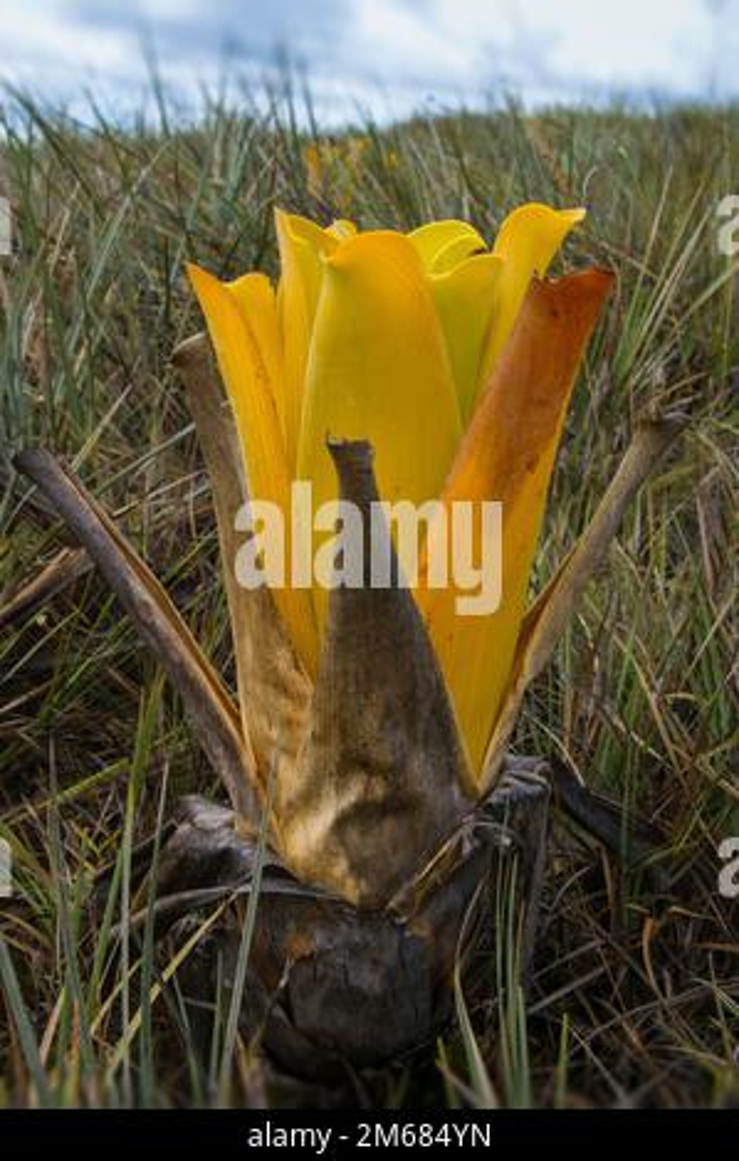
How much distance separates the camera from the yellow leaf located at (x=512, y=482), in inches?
35.2

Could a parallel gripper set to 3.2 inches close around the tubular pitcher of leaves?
no

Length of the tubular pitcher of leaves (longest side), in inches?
13.2

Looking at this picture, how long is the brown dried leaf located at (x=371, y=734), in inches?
7.0

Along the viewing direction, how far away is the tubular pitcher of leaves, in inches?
33.9

